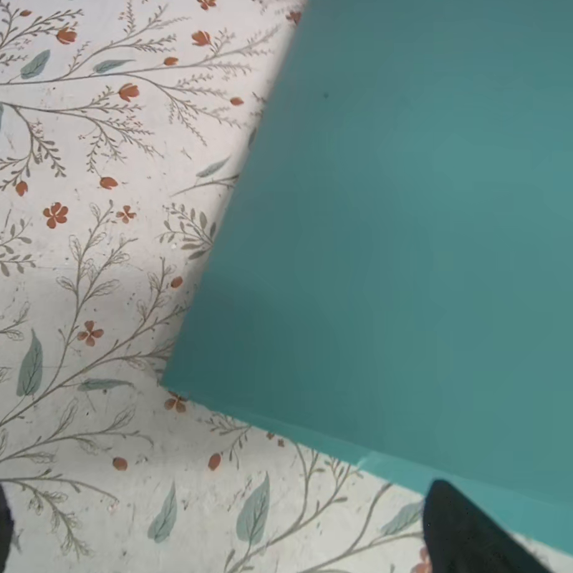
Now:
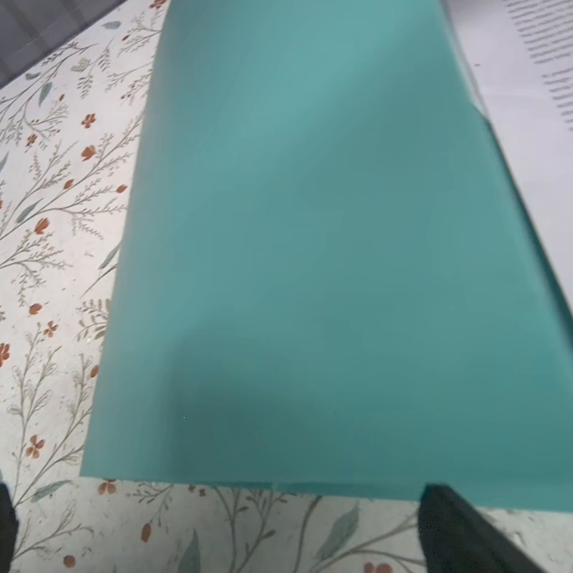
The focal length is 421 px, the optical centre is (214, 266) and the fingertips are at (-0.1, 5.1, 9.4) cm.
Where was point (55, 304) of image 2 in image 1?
[136, 189]
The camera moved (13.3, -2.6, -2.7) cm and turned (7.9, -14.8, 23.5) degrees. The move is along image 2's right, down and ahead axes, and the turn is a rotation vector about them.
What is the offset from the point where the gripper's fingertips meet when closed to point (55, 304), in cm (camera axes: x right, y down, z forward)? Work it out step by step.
In image 1: (136, 189)
Lens distortion: small
Without the rotation = (136, 189) rotated by (-7.9, 14.8, -23.5) degrees = (231, 262)
Parallax in x = 231 - 55 = 176 px
Pixels from centre = 231 - 214 = 17 px
Depth = (focal length * move right - pixels from centre * move ahead) / parallax = (421 * 13.3 - 17 * (-2.7)) / 176 = (5599.3 - (-45.9)) / 176 = 5645.2 / 176 = 32.1 cm
Right of the camera ~ -12.1 cm
Down from the camera ~ 2.7 cm
From the fingertips = (right, down, depth) - fingertips = (-12.1, 2.7, 32.1) - (-0.1, 5.1, 9.4) = (-12.0, -2.4, 22.7) cm
Between the fingers? no
